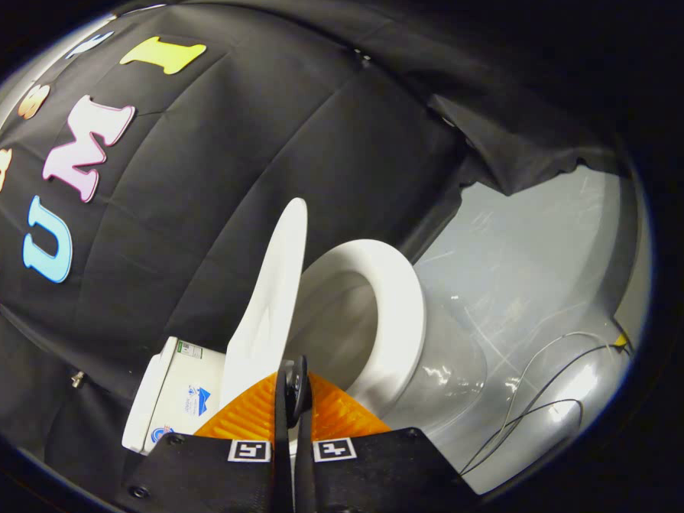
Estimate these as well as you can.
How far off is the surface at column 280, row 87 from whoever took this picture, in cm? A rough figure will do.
51 centimeters.
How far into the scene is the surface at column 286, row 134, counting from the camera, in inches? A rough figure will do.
23 inches.
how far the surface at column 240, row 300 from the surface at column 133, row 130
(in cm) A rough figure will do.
68 centimeters.
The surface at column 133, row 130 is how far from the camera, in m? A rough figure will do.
0.42 meters.
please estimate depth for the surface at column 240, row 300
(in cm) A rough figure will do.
69 centimeters.
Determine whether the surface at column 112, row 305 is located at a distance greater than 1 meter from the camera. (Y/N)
N.
